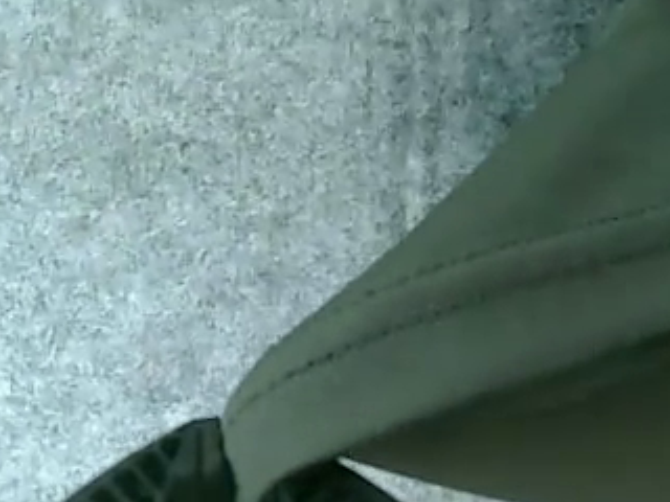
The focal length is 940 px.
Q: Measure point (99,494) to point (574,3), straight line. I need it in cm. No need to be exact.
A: 15 cm.
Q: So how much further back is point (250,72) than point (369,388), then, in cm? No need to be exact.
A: 10 cm.
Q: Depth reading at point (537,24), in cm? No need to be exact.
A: 21 cm.
